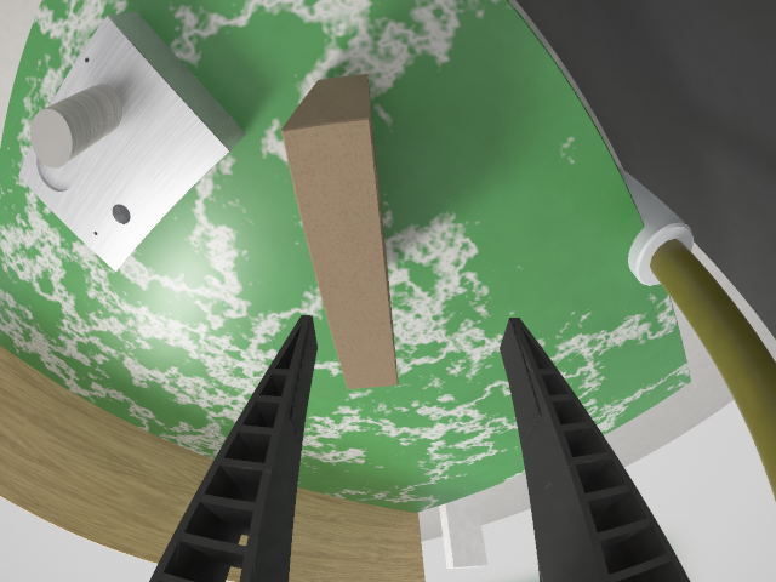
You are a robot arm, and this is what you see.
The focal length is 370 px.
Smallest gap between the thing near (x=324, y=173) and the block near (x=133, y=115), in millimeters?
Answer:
63mm
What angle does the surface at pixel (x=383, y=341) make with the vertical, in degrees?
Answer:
90°
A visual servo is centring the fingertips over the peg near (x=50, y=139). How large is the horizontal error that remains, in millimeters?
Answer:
220mm
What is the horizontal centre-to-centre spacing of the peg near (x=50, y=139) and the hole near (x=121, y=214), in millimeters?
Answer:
90mm
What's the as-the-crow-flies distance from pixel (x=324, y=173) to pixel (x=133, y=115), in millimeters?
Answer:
176mm
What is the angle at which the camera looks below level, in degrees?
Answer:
48°
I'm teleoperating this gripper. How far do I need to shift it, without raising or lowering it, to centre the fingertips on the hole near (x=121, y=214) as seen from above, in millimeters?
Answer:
221mm
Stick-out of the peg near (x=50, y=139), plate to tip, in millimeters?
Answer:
60mm
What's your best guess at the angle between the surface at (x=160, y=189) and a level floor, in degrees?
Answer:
0°
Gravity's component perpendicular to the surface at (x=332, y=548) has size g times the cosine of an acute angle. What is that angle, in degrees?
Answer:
90°
